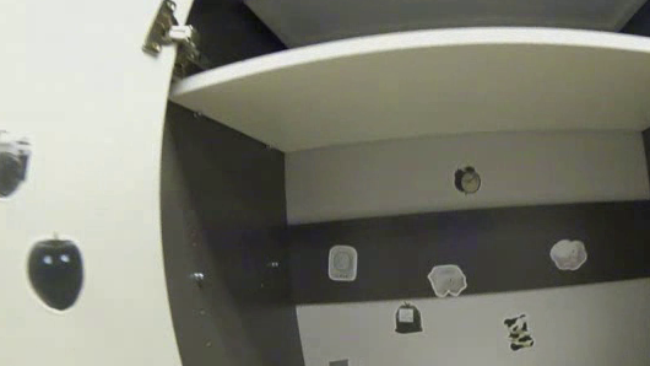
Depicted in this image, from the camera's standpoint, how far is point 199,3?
34.0 centimetres

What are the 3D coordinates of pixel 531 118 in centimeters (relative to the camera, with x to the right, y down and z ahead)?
(22.8, -9.4, 40.1)

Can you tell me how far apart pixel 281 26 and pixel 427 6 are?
0.19 m

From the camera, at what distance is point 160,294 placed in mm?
252

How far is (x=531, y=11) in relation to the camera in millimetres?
436

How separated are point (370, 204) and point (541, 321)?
27.4 centimetres

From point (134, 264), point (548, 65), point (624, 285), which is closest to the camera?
point (134, 264)

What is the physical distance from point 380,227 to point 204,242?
226 mm

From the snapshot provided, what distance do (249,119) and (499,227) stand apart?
32.1 centimetres

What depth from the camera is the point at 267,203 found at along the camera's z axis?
47.4cm

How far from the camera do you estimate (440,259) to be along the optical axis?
0.45 metres

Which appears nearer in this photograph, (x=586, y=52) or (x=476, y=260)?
(x=586, y=52)

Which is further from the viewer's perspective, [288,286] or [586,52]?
[288,286]

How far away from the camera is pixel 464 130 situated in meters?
0.46

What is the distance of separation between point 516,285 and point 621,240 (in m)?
0.16

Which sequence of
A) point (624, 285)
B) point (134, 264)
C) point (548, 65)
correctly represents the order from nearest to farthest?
point (134, 264) → point (548, 65) → point (624, 285)

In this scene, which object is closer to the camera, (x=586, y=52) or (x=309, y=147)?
(x=586, y=52)

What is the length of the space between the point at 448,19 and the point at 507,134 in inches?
8.15

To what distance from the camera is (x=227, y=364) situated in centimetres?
32.7

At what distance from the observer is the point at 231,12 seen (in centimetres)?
40.6

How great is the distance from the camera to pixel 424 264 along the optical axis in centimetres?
45.4

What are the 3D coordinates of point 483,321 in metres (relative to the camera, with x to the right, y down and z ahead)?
(0.190, 0.190, 0.420)

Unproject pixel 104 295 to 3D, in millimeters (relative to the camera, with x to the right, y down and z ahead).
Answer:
(-140, 65, 205)
